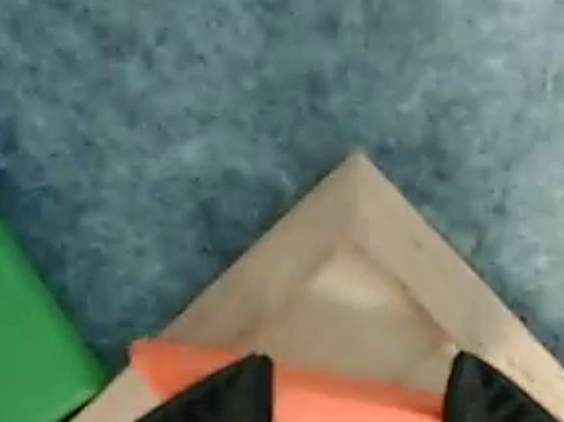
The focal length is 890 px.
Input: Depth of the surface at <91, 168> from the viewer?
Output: I'd say 13.8 cm.
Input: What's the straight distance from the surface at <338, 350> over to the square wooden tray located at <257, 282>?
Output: That's roughly 1.7 cm.
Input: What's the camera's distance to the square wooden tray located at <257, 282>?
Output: That's 13.0 cm.
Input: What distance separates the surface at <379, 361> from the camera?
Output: Maybe 13.6 cm.
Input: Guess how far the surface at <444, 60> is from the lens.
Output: Looks like 13.6 cm.
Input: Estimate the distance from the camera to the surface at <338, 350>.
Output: I'd say 13.6 cm.
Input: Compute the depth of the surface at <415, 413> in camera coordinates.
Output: It's about 11.9 cm away.
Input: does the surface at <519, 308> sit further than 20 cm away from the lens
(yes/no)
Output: No.
